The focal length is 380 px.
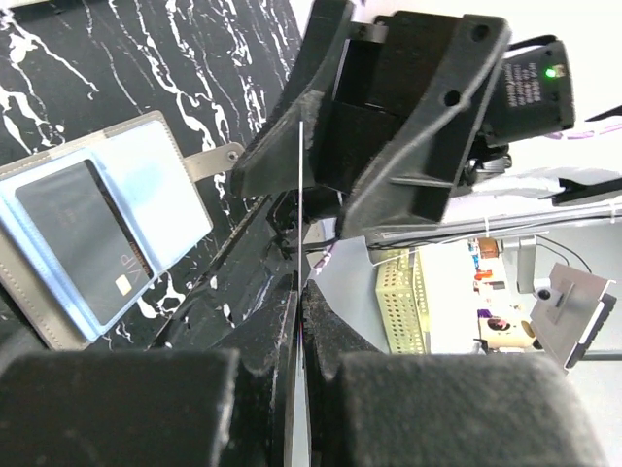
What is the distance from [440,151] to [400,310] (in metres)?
0.69

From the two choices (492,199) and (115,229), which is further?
(492,199)

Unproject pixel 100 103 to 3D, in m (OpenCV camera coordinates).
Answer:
(-0.135, -0.088, 0.251)

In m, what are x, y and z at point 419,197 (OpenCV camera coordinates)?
(0.058, -0.020, 0.191)

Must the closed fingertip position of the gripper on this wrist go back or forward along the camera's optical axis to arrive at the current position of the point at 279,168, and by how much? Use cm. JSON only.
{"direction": "forward", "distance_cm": 3.4}

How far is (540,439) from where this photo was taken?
0.096 ft

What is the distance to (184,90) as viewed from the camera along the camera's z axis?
333 mm

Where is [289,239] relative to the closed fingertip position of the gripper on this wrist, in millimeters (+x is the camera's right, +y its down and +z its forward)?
(-17, -14, 323)

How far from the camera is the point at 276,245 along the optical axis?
454 mm

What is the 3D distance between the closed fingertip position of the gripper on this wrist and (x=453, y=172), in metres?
0.10

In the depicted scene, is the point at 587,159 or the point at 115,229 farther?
the point at 587,159

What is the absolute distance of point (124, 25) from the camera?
279 millimetres

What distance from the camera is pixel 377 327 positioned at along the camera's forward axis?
0.82 m

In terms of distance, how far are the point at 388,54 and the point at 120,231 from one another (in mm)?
187

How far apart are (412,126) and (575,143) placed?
30.2cm

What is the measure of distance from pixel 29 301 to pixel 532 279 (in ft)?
3.12

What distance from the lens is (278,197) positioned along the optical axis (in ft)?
1.56

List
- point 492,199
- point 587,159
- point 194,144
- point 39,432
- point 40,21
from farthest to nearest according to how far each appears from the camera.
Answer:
1. point 492,199
2. point 587,159
3. point 194,144
4. point 40,21
5. point 39,432

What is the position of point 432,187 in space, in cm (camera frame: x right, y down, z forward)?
(6.4, -2.4, 18.9)

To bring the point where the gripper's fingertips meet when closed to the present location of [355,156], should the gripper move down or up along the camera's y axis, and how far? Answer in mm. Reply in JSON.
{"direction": "up", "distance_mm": 64}

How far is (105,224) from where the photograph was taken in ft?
0.75

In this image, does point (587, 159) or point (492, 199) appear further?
point (492, 199)

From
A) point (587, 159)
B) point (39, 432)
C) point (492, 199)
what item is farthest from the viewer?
point (492, 199)

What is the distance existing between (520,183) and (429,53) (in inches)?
12.40

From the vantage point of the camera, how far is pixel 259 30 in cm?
48.9

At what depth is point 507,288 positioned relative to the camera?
10.382ft

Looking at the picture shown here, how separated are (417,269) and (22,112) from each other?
795mm
